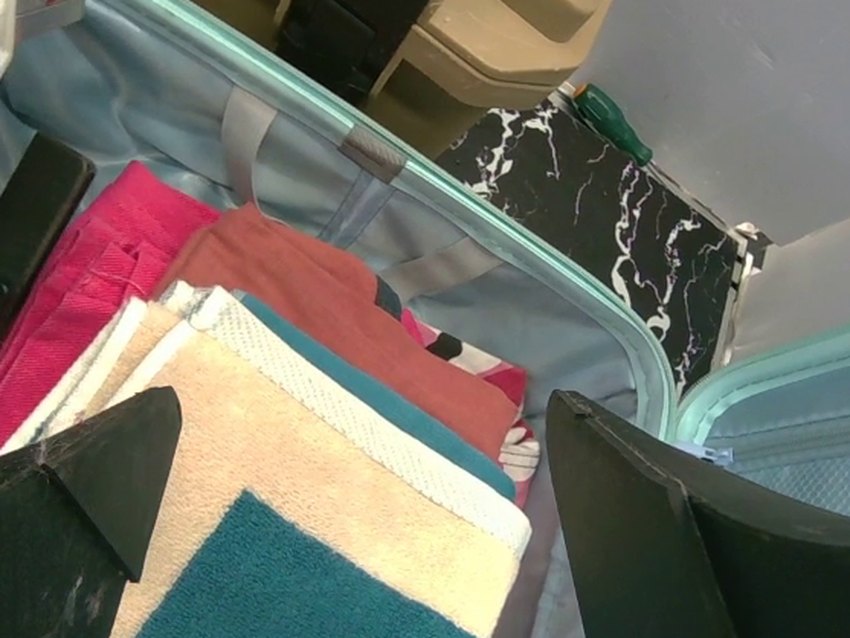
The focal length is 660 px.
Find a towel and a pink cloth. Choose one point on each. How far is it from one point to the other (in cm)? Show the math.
Towel: pixel (249, 257), depth ≈ 28.8 cm
Pink cloth: pixel (118, 246), depth ≈ 28.0 cm
Difference across the image ≈ 5.4 cm
Depth difference = 28.8 − 28.0 = 0.8 cm
Total distance = √(difference across the image² + depth difference²) = √(5.4² + 0.8²) = 5.5 cm
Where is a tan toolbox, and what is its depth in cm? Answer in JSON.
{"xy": [496, 43], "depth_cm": 27.6}
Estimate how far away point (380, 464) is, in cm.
24.9
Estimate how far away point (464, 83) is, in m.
0.29
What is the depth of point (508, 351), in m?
0.39
